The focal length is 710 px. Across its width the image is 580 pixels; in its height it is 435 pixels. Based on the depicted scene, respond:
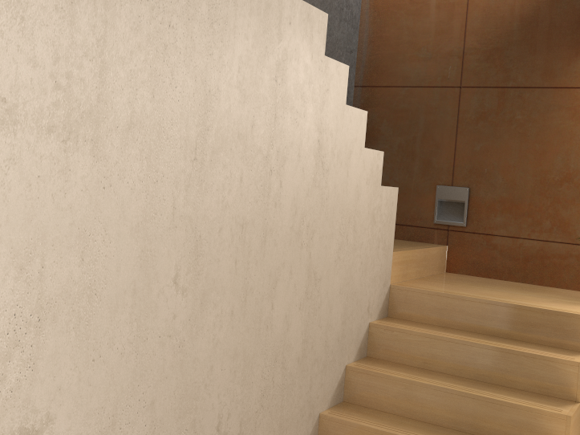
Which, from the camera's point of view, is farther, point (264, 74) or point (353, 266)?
point (353, 266)

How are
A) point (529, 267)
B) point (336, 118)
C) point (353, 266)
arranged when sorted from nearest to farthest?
point (336, 118), point (353, 266), point (529, 267)

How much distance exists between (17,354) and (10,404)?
4.9 inches

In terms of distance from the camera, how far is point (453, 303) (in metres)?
3.81

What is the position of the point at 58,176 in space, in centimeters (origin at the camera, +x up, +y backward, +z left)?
(11, -186, 61)

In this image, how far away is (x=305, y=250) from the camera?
3.08 m

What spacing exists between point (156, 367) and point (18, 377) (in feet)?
1.78

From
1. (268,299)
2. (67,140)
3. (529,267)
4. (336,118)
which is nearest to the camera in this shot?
(67,140)

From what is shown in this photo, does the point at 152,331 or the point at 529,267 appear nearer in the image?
the point at 152,331

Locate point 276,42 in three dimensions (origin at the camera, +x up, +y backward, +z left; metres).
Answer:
(0.67, -2.71, 0.05)

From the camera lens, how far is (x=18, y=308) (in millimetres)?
1796

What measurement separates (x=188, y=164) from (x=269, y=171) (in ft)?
1.66

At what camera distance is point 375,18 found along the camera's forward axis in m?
5.10

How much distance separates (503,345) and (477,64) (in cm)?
207

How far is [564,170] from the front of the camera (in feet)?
14.7

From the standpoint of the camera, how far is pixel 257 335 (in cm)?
281

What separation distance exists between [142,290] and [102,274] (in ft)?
0.62

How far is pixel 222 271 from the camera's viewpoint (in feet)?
8.39

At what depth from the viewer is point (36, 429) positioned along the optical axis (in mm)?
1890

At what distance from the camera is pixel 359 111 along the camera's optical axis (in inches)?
135

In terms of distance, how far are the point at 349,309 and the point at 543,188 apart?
1768 mm

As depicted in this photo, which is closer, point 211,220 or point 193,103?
point 193,103

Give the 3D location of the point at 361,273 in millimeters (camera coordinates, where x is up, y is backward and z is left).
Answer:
(-281, -3625, -361)
